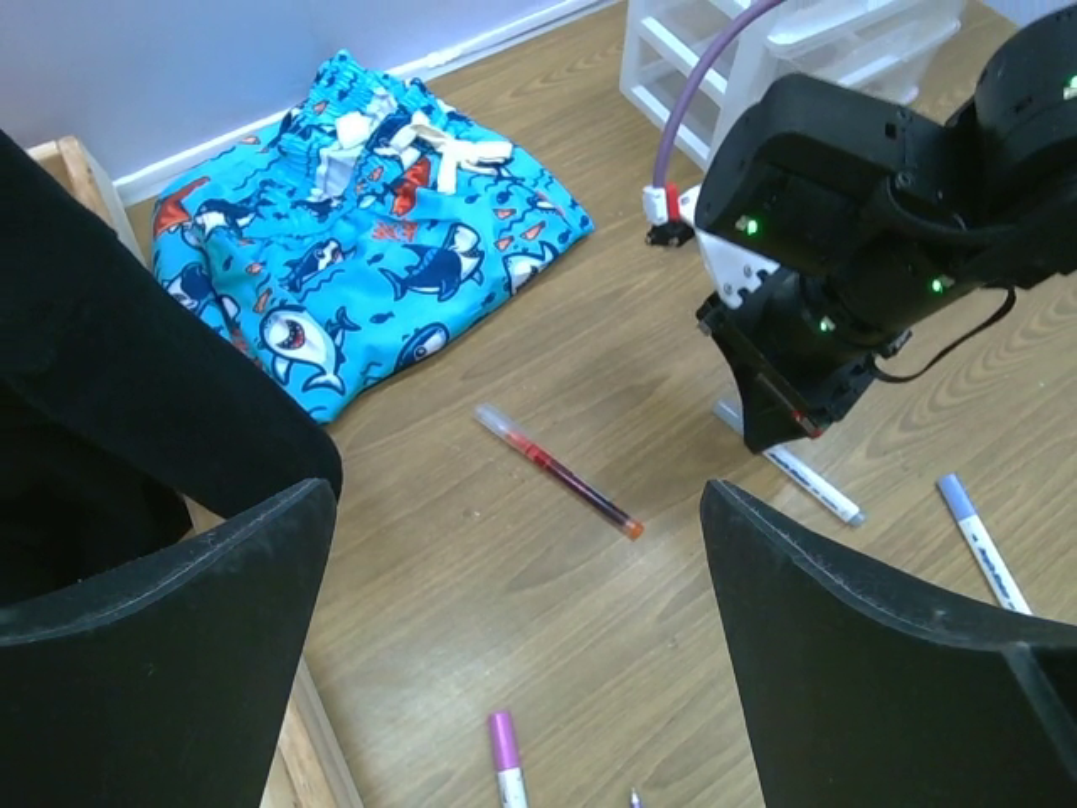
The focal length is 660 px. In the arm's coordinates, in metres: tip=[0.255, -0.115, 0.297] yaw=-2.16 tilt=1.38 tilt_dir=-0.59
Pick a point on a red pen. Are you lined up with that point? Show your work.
Red pen: at (492, 419)
Going straight down, the gripper lands at: (533, 670)
Offset right in the image ≈ -0.030 m
Offset up in the image ≈ 0.164 m
Image right, in the arm's axes = (cos(yaw), sin(yaw)) = (cos(-2.16), sin(-2.16)) = (-0.556, -0.831)
Image up, in the arm's axes = (-sin(yaw), cos(yaw)) = (0.831, -0.556)
Move = offset right · image right + offset up · image up = -0.030 · (-0.556, -0.831) + 0.164 · (0.831, -0.556) = (0.153, -0.066) m
New position = tip + move = (0.255, -0.115) + (0.153, -0.066) = (0.408, -0.181) m
Distance to move = √(0.153² + (-0.066)²) = 0.167 m
Lined up (within 0.02 m)? 0.167 ≥ 0.02, so no
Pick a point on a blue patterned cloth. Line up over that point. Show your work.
Blue patterned cloth: at (364, 228)
Going straight down, the gripper lands at: (533, 670)
Offset right in the image ≈ -0.131 m
Offset up in the image ≈ 0.314 m
Image right, in the arm's axes = (cos(yaw), sin(yaw)) = (cos(-2.16), sin(-2.16)) = (-0.556, -0.831)
Image up, in the arm's axes = (-sin(yaw), cos(yaw)) = (0.831, -0.556)
Move = offset right · image right + offset up · image up = -0.131 · (-0.556, -0.831) + 0.314 · (0.831, -0.556) = (0.334, -0.066) m
New position = tip + move = (0.255, -0.115) + (0.334, -0.066) = (0.589, -0.181) m
Distance to move = √(0.334² + (-0.066)²) = 0.340 m
Lined up to begin with (within 0.02 m)? 0.340 ≥ 0.02, so no
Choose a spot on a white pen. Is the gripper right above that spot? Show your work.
White pen: at (779, 455)
Going straight down, the gripper lands at: (533, 670)
Offset right in the image ≈ 0.168 m
Offset up in the image ≈ 0.137 m
Image right, in the arm's axes = (cos(yaw), sin(yaw)) = (cos(-2.16), sin(-2.16)) = (-0.556, -0.831)
Image up, in the arm's axes = (-sin(yaw), cos(yaw)) = (0.831, -0.556)
Move = offset right · image right + offset up · image up = 0.168 · (-0.556, -0.831) + 0.137 · (0.831, -0.556) = (0.020, -0.216) m
New position = tip + move = (0.255, -0.115) + (0.020, -0.216) = (0.275, -0.331) m
Distance to move = √(0.020² + (-0.216)²) = 0.217 m
Lined up (within 0.02 m)? 0.217 ≥ 0.02, so no
